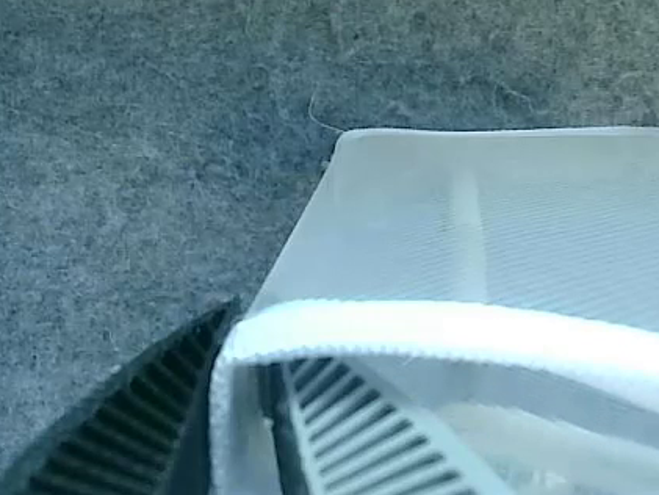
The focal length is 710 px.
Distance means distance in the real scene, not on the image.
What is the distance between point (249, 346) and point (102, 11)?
21.5 centimetres

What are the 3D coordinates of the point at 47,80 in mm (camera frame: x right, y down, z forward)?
(-112, -66, 272)

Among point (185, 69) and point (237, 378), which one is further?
point (185, 69)

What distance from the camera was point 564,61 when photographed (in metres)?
0.30

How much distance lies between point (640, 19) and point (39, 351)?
0.28 metres

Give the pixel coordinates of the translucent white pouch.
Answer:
(518,235)

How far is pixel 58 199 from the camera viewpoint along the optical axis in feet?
0.89

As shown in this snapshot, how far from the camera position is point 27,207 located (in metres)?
0.27

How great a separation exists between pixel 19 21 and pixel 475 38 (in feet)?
0.61

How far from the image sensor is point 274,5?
287 mm

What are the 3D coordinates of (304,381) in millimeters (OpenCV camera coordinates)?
(-4, 20, 109)

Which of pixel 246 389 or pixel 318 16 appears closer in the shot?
pixel 246 389

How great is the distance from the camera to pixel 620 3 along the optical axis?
30.7cm

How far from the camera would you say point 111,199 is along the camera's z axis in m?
0.27

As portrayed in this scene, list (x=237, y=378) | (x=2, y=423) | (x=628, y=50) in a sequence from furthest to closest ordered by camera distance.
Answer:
(x=628, y=50), (x=2, y=423), (x=237, y=378)

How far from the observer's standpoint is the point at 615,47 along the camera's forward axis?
30.5 centimetres

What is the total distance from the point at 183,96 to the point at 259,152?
0.124 feet

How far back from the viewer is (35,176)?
0.27 meters
